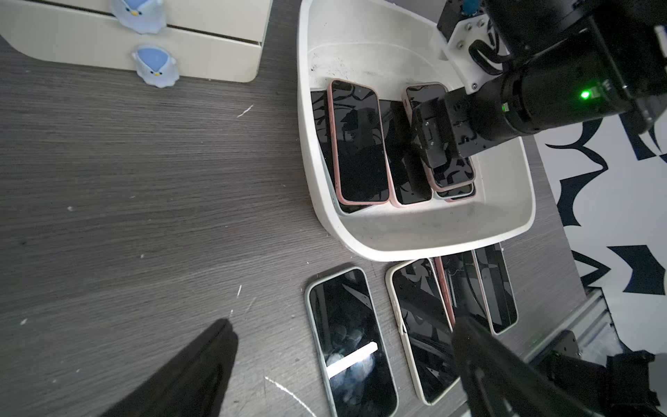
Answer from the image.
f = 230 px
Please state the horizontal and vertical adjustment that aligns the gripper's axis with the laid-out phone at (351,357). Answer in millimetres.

13 mm right, 158 mm down

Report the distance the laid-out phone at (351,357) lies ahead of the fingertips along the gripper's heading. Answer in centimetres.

8.5 cm

